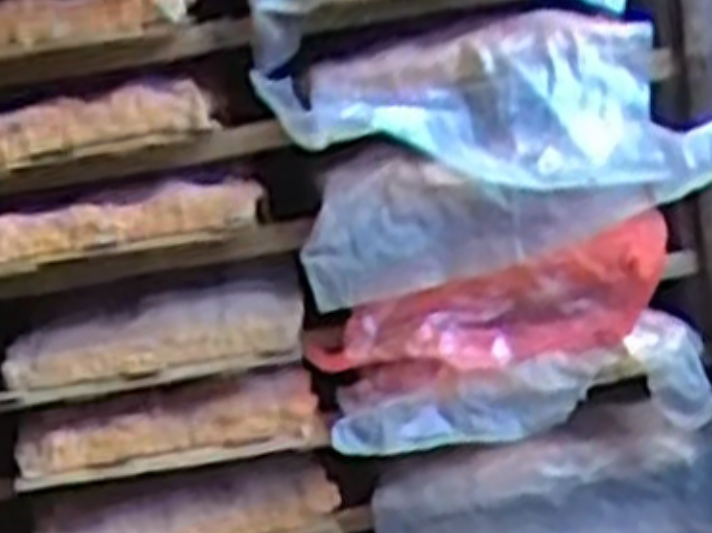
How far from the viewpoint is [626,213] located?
1009 millimetres

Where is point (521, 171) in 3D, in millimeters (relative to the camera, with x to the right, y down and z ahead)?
(115, -66, 991)

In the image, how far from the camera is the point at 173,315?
3.175ft

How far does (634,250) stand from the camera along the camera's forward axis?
1.056 metres

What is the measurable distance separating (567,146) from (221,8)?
30.3 cm

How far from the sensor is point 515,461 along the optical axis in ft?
3.368

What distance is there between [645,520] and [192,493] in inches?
13.52

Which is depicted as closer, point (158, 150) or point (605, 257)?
point (158, 150)

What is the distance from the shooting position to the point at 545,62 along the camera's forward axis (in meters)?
1.020

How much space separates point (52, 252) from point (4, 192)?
59 millimetres

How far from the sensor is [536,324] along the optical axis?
40.80 inches

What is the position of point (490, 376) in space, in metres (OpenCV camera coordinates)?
(0.096, 0.079, 1.015)

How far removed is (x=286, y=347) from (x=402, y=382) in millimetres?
85

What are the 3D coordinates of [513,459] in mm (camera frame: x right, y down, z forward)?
(114, 139, 1025)

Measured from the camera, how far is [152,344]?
0.968 meters

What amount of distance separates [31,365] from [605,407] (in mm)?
419

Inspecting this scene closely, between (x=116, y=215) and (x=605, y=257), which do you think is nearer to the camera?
(x=116, y=215)

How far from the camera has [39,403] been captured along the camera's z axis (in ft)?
3.268

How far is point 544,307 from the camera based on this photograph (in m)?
1.037

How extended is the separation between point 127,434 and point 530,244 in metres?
0.316
